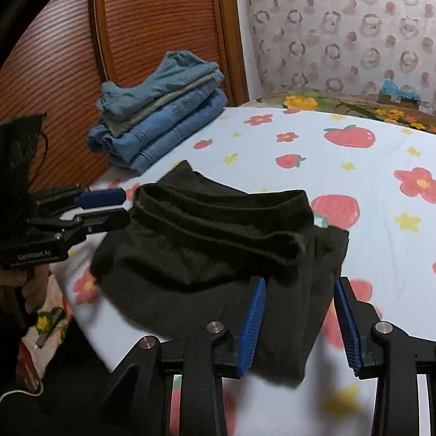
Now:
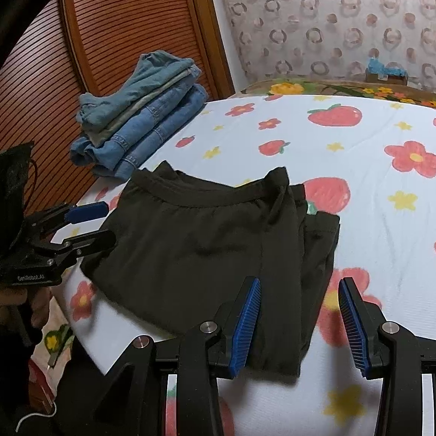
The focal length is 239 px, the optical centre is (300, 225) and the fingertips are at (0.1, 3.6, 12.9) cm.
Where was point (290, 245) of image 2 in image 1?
[304, 254]
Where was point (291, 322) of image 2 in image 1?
[298, 325]
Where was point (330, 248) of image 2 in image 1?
[339, 260]
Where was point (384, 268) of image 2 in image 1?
[386, 282]
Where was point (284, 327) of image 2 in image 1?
[295, 330]
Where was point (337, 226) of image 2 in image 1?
[346, 240]
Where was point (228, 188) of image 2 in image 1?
[244, 194]
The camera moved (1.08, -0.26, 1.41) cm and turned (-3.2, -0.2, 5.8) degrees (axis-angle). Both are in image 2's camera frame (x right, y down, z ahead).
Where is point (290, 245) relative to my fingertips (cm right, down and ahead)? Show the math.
Match in image 1: (304, 254)
Lens distortion: small
With the camera's turn undone = (304, 254) rotated by (3.2, 0.2, -5.8) degrees = (307, 240)
Disparity in x = 307 - 290 = 17 px
Pixels from centre = 307 - 300 = 7 px
Depth = (focal length * move right - pixels from centre * move ahead) / disparity = (239 * 1.08 - 7 * 1.41) / 17 = (258.12 - 9.87) / 17 = 248.25 / 17 = 14.6 cm
Right of the camera = (x - centre x) * depth / focal length = (290 - 300) * 14.6 / 239 = -0.6 cm
Down from the camera = (y - centre y) * depth / focal length = (245 - 225) * 14.6 / 239 = 1.2 cm
From the fingertips = (right, down, depth) - fingertips = (-0.6, 1.2, 14.6) - (0.1, 3.6, 12.9) = (-0.7, -2.4, 1.7) cm
Between the fingers? no
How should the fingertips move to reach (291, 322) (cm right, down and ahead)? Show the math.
Match in image 1: (298, 325)
Lens distortion: too large to triangulate
Depth by eye ≈ 11.8 cm
Right of the camera ≈ -0.5 cm
Down from the camera ≈ 5.1 cm
From the fingertips = (right, down, depth) - fingertips = (-0.5, 5.1, 11.8) - (0.1, 3.6, 12.9) = (-0.6, 1.5, -1.1) cm
Between the fingers? maybe
